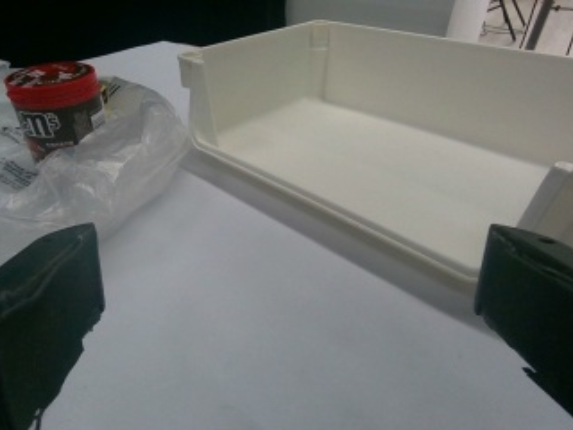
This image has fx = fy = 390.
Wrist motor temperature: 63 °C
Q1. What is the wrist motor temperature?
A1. The wrist motor temperature is 63 °C.

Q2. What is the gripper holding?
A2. Nothing, it's empty

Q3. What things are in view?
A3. A red-lidded M&M's container, a clear plastic bag and an open white bin on a white table, with dark gripper fingers at the edges.

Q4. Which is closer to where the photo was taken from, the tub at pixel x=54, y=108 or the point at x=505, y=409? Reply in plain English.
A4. The point at x=505, y=409 is nearer the lens.

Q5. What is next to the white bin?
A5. A clear plastic bag

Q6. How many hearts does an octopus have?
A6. An octopus has three hearts.

